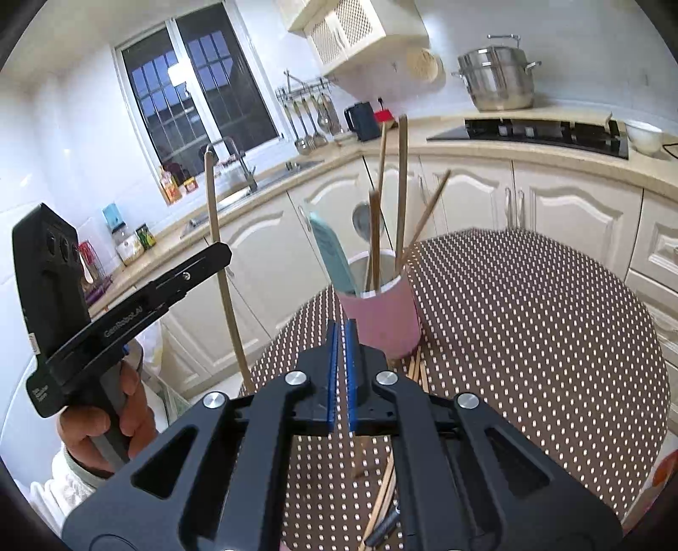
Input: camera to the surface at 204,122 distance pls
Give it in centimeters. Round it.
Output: ~134 centimetres
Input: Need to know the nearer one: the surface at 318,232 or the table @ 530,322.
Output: the surface at 318,232
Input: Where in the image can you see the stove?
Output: 530,129
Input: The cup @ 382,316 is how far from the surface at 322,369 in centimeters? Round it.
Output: ~18 centimetres
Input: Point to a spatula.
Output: 333,254
